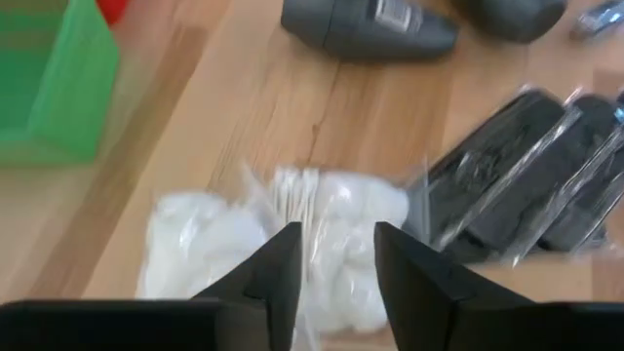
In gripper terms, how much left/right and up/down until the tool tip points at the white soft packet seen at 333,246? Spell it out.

Left: zero centimetres, down: three centimetres.

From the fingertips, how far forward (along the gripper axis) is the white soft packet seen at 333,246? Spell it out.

Four centimetres.

